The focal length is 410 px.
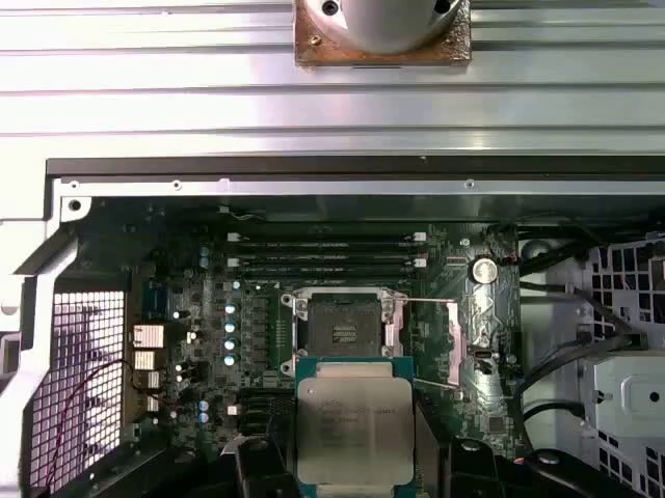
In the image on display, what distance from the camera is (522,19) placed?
0.368 meters

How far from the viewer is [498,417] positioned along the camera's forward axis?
0.328 m

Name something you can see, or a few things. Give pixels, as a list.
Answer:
- cpu cover (454,346)

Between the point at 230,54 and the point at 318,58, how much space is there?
81 mm

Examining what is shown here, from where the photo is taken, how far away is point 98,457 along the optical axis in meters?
0.270

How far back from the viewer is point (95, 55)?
14.70 inches

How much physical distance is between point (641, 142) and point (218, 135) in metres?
0.372

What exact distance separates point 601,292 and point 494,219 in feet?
0.342

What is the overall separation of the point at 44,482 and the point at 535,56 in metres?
0.475

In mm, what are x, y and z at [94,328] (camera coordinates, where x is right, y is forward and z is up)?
(-153, 265, -49)

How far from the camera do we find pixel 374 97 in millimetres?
366

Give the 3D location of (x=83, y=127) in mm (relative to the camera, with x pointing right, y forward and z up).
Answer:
(-223, 368, 114)

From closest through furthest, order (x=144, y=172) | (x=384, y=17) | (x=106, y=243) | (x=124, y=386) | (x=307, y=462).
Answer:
(x=307, y=462)
(x=144, y=172)
(x=106, y=243)
(x=124, y=386)
(x=384, y=17)

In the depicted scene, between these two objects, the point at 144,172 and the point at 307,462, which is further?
the point at 144,172

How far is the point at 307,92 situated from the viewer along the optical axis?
1.207 ft

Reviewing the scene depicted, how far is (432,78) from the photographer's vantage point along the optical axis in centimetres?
36.6

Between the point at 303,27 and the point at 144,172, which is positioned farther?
the point at 303,27

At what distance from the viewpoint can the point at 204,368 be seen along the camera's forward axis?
0.335 metres
